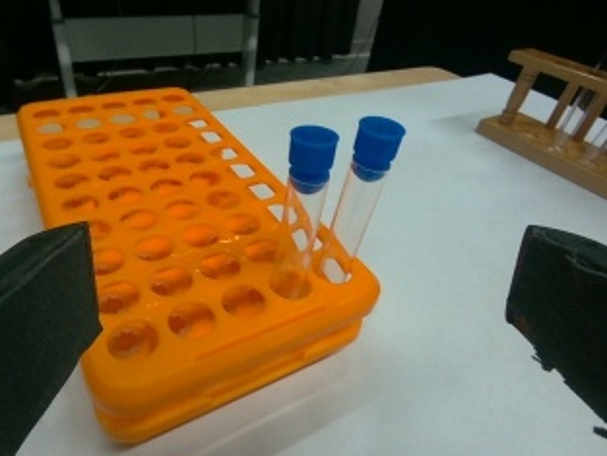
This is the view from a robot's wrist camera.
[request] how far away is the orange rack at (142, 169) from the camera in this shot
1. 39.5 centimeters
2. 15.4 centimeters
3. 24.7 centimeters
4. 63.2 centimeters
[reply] 3.
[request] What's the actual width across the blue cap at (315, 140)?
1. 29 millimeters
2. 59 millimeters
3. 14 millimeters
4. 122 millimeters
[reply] 3.
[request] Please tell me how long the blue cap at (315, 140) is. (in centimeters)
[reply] 2.3 centimeters
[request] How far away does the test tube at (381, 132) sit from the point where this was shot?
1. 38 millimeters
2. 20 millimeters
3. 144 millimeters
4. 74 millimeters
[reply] 3.
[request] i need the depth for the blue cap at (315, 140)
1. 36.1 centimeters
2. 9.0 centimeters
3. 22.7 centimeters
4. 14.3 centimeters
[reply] 4.
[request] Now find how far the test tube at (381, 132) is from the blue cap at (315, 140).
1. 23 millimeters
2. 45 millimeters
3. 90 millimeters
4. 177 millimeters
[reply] 1.
